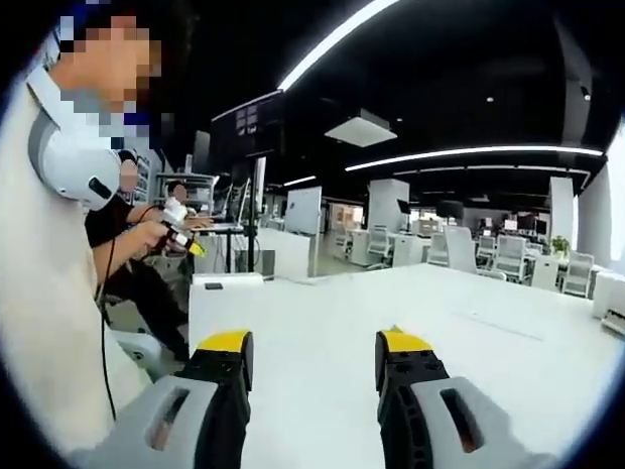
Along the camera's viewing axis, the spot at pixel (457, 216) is 346.1cm out.
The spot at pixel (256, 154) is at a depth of 101.7cm.
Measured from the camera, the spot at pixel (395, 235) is 385.0cm away.
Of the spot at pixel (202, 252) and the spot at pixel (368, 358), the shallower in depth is the spot at pixel (368, 358).
